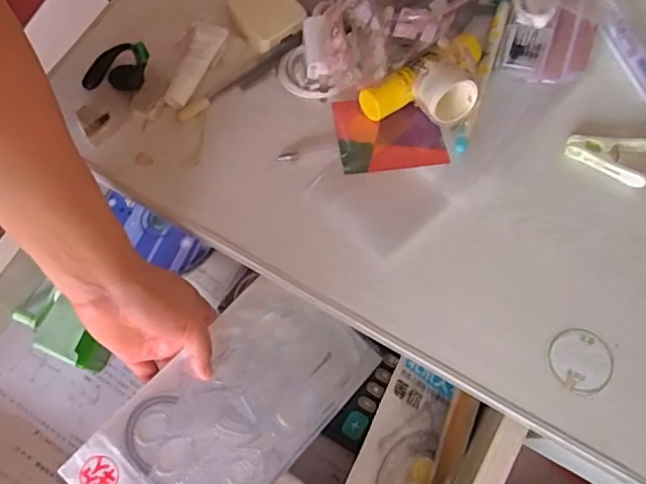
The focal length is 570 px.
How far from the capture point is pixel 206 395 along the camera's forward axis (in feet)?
1.41

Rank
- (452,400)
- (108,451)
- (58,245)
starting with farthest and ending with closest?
(452,400), (108,451), (58,245)

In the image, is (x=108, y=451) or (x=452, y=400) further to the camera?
(x=452, y=400)

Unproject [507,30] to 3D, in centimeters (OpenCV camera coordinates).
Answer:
(14.1, -16.3, 45.5)

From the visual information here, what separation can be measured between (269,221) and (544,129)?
213 mm

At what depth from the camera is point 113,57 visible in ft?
1.44

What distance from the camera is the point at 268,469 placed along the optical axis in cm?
42.7

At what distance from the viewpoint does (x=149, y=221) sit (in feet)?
1.67

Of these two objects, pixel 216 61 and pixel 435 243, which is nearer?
pixel 435 243

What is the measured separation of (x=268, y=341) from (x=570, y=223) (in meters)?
0.24

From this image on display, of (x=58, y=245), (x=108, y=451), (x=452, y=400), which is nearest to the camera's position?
(x=58, y=245)

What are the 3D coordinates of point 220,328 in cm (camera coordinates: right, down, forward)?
(-8.0, 6.8, 43.8)

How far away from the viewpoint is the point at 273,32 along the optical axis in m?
0.43

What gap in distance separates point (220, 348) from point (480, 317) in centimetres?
19.3

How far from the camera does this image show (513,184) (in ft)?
1.40

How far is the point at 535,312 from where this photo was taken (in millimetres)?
404

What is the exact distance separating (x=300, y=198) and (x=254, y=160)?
4.7 cm

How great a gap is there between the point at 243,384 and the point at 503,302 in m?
0.20

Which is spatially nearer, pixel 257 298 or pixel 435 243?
pixel 435 243

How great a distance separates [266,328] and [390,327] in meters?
0.11

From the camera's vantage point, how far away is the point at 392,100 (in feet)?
1.38

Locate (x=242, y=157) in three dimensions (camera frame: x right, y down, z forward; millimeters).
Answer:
(-61, -64, 428)

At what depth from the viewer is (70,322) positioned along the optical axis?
48.0 centimetres
